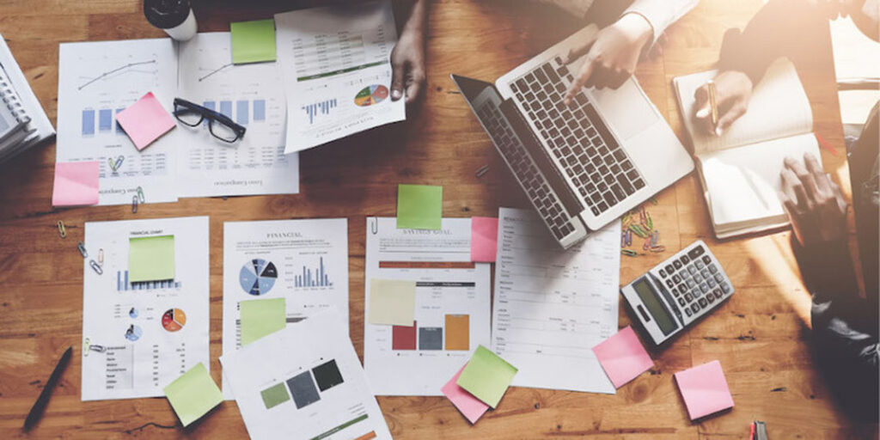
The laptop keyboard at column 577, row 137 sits 1.27 meters from the camera.
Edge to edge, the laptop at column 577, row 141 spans 0.28 meters.
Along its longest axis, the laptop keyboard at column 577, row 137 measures 0.27 meters.
